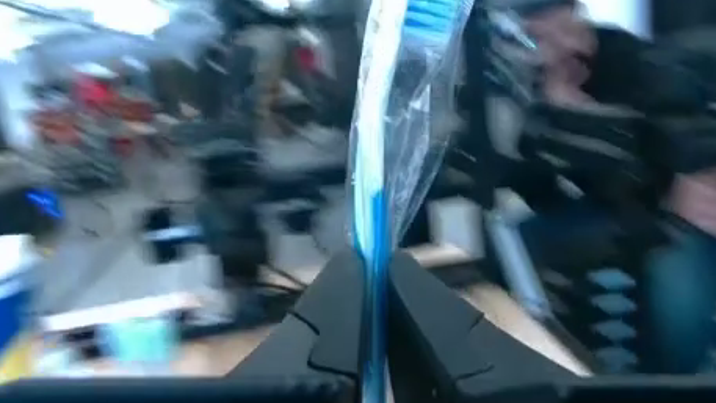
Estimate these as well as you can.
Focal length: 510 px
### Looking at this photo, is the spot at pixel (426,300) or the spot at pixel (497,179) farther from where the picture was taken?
The spot at pixel (497,179).

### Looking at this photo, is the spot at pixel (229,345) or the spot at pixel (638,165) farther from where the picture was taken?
The spot at pixel (638,165).

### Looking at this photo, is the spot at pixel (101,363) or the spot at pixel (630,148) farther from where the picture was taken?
The spot at pixel (630,148).

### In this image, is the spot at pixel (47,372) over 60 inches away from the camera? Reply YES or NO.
NO.

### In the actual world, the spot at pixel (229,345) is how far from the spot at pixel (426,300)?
24.5 inches.

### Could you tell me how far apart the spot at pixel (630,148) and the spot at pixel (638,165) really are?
1.1 inches.

